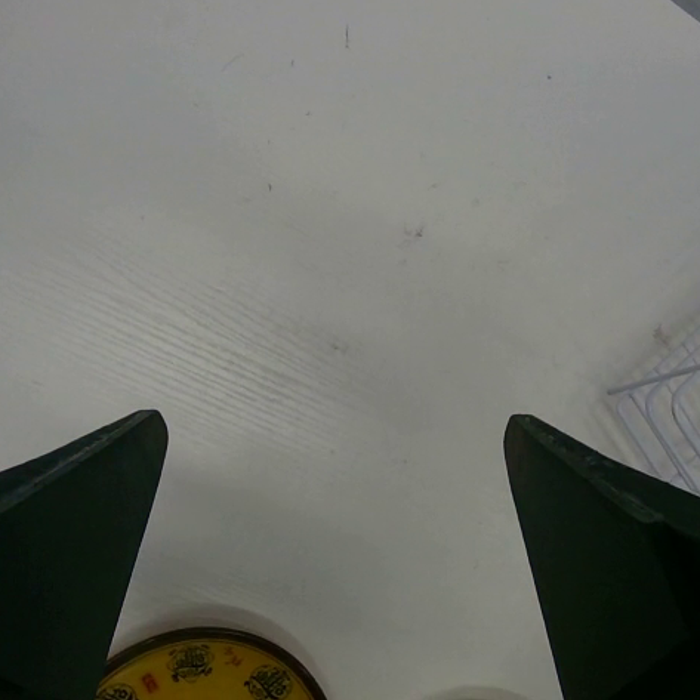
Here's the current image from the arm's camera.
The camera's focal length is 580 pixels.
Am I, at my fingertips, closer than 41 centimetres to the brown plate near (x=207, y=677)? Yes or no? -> yes
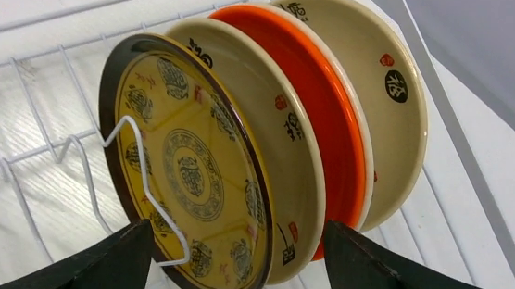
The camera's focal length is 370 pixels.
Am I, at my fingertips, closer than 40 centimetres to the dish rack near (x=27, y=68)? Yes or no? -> yes
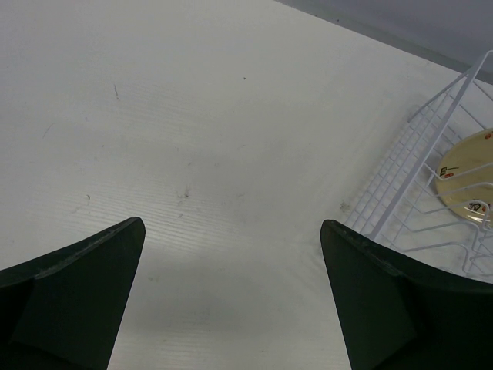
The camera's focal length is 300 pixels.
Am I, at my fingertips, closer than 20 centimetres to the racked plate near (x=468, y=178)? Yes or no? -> no
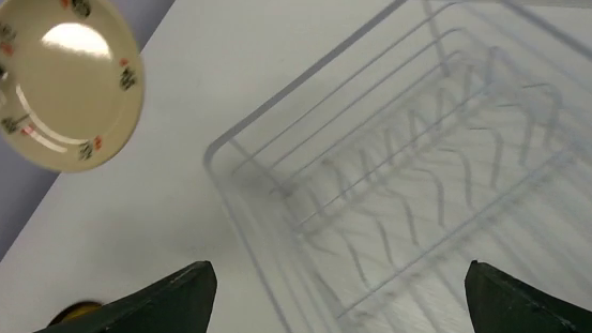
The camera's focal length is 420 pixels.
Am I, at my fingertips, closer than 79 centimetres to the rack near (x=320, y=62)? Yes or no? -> yes
